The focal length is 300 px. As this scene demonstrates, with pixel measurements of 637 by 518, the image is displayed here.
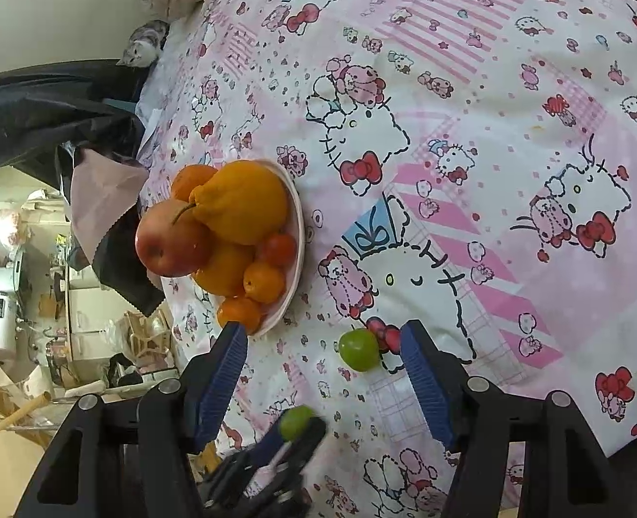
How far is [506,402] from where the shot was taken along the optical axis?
6.6 centimetres

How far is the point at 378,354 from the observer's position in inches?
8.65

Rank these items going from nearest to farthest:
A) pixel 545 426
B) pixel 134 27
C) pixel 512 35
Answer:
pixel 545 426 → pixel 512 35 → pixel 134 27

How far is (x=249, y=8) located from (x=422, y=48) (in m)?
0.364

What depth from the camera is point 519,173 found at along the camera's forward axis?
143 millimetres

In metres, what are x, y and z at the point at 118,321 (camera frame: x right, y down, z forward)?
(-1.496, 0.482, 1.867)

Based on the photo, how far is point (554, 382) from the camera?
0.414 ft

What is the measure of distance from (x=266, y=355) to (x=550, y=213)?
1.016 feet

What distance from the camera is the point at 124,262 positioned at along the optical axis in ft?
1.912

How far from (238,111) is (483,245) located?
1.218 feet

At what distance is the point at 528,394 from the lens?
13.9 centimetres

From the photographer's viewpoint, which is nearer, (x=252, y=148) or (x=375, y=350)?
(x=375, y=350)

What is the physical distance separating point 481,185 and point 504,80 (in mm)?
73

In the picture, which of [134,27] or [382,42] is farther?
[134,27]

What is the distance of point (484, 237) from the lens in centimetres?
16.4

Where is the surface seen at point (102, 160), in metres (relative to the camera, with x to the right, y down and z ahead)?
(-0.586, -0.259, 0.630)

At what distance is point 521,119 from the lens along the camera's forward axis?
137 mm

